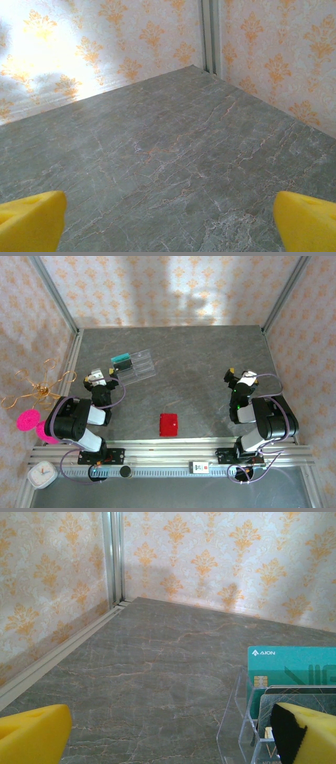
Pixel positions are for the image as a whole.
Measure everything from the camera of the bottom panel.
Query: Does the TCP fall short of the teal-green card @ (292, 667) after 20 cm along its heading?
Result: No.
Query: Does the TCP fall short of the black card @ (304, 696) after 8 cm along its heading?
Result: No.
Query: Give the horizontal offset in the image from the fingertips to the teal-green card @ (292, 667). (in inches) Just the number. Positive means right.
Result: 3.7
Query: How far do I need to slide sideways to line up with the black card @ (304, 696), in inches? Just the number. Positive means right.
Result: 3.7
